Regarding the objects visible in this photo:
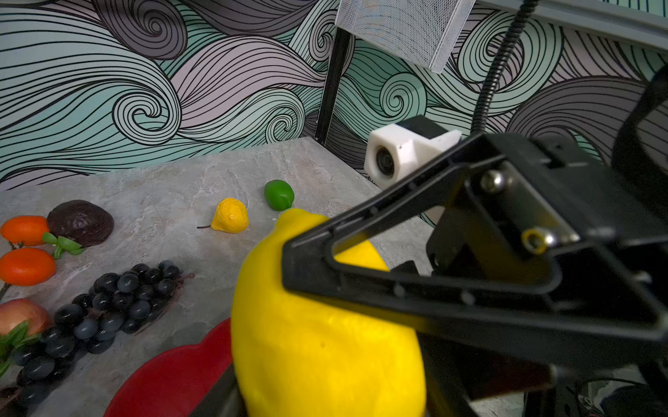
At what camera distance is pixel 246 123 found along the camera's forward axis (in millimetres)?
618

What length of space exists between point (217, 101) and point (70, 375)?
0.499 metres

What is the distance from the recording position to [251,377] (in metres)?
0.063

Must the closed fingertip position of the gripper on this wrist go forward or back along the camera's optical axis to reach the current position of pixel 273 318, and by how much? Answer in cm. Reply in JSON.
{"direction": "back", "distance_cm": 3.0}

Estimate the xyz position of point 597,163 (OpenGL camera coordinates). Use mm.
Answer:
(85, 15, -74)

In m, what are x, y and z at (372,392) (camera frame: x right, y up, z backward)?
(0.011, -0.041, -0.058)

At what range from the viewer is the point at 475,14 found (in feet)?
1.505

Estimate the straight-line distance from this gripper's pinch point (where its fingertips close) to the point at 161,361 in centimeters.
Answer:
21.2

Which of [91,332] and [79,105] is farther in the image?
[79,105]

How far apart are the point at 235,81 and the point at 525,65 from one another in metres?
0.593

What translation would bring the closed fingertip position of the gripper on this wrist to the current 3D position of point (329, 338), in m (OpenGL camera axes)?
(0.001, 0.021, 0.033)

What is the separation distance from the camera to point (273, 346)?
62mm

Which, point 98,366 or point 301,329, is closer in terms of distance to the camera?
point 301,329

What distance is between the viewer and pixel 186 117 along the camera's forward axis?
1.680 feet

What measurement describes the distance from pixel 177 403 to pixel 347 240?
0.860 ft

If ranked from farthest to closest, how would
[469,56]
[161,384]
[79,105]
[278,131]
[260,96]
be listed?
[278,131]
[260,96]
[469,56]
[79,105]
[161,384]

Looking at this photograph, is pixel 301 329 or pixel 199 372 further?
pixel 199 372

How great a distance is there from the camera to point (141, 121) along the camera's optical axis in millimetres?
461

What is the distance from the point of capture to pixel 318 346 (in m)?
0.061

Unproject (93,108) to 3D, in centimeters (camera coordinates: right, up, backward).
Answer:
(-40.6, 17.1, -40.4)

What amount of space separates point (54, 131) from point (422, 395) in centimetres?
60.1

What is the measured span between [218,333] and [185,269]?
0.451 feet

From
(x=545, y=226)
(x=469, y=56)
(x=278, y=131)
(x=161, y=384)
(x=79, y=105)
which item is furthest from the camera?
(x=278, y=131)

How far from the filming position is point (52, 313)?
0.264 meters

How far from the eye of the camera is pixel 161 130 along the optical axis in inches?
19.32

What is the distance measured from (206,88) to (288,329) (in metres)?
0.587

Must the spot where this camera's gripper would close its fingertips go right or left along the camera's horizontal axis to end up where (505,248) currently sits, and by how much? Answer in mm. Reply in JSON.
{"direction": "right", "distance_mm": 49}
